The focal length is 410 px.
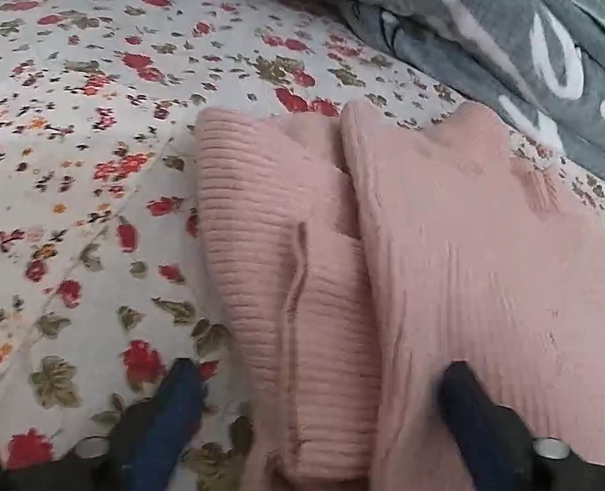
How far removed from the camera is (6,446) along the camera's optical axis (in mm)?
72

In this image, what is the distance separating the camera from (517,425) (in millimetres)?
75

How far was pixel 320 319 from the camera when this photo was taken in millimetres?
106

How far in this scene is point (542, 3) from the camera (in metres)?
0.275

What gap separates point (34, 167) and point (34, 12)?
161mm

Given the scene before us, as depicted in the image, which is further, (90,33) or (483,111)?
(483,111)

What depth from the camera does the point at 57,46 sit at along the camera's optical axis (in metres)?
0.174

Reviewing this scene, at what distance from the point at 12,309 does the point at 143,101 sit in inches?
4.40

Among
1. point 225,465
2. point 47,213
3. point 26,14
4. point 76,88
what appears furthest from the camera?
point 26,14

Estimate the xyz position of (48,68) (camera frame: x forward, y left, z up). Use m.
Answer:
(0.160, 0.126, 0.088)

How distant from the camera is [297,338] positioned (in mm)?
101

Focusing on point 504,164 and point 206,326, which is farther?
point 504,164

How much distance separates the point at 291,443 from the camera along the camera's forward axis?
89 mm

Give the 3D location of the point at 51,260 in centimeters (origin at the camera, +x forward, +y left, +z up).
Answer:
(10.8, 7.7, -0.4)

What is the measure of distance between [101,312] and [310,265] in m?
0.062

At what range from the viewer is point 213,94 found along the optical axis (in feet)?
0.637

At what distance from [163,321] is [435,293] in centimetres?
8.2
